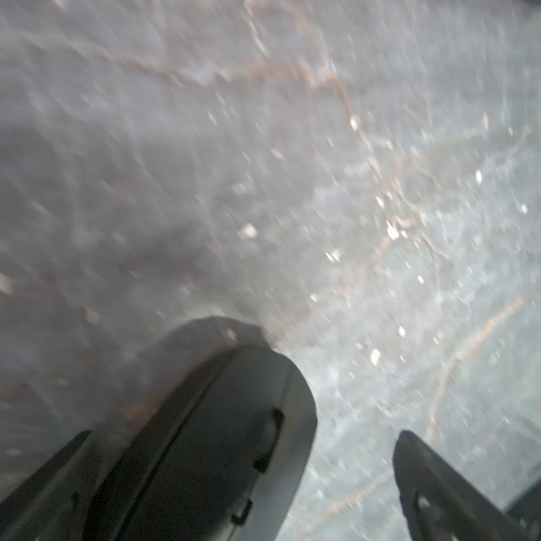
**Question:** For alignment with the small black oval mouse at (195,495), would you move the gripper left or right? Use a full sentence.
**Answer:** Relative to the gripper, the small black oval mouse at (195,495) is on the left.

